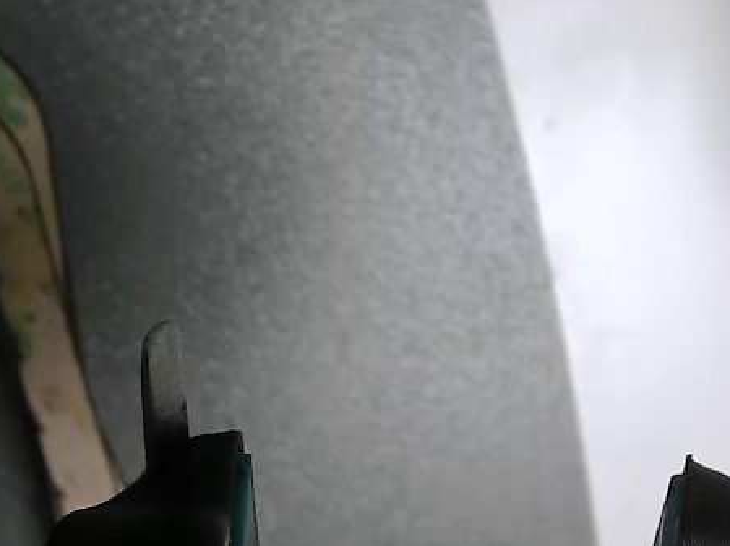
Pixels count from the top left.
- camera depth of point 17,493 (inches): 8.4
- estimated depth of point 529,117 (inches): 8.4
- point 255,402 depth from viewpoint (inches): 8.6
